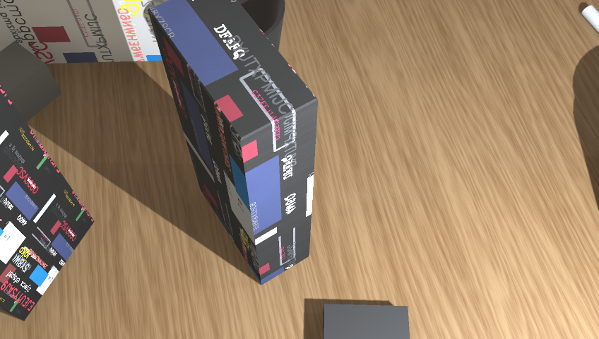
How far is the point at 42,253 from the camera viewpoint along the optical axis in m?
0.38

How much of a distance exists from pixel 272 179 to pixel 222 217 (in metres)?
0.13

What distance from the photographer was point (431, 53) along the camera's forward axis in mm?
504

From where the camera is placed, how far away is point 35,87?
45.5cm

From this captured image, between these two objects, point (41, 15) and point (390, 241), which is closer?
point (390, 241)

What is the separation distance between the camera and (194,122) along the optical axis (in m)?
0.32

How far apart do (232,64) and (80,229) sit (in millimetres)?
210

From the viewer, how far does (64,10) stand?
1.459 feet

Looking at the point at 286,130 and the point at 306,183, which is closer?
the point at 286,130

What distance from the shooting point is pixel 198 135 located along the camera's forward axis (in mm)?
328

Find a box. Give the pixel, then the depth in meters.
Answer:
(243,127), 0.249 meters

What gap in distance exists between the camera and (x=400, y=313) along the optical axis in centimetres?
37.8

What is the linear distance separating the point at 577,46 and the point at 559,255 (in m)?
0.19

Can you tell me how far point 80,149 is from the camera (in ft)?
1.50

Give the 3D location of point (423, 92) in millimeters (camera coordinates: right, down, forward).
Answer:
(99, -61, 484)

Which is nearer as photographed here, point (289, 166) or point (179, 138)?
point (289, 166)

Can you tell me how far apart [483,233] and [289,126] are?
0.724 feet

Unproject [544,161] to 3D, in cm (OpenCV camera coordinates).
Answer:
(18.3, -0.6, 45.4)
